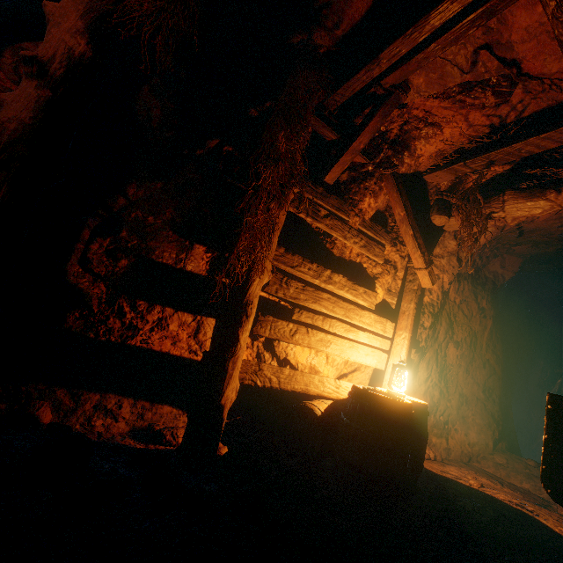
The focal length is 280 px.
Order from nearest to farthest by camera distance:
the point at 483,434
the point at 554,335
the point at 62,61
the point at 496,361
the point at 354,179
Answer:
the point at 62,61
the point at 354,179
the point at 483,434
the point at 496,361
the point at 554,335

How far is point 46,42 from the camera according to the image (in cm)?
204

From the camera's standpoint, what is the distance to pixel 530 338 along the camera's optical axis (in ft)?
25.6

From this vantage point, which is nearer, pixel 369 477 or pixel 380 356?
pixel 369 477

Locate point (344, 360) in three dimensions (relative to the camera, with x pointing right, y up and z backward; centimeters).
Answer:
(101, -126, -451)

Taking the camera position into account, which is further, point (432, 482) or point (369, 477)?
point (432, 482)

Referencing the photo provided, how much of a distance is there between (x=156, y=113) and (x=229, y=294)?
189 cm

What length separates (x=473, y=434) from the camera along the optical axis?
5.77m

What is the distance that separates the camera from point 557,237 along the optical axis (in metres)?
5.29

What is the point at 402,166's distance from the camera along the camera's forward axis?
3738 millimetres

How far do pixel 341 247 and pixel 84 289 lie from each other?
119 inches

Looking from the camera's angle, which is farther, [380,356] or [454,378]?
[454,378]

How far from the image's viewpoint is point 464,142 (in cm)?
369

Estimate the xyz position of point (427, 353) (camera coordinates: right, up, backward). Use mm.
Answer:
(2824, -1391, -5461)

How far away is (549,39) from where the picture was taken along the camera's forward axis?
248cm

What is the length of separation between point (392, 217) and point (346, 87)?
202 cm

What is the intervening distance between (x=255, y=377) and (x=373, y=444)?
51.3 inches

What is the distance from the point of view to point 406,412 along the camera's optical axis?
271 centimetres

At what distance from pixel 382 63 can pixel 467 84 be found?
3.28 feet

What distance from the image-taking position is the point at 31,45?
2.37 metres

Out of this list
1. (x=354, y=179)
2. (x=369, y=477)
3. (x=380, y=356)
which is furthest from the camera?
(x=380, y=356)

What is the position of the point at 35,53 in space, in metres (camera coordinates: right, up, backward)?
(-1.71, 1.58, -1.95)

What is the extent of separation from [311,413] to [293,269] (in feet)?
5.49
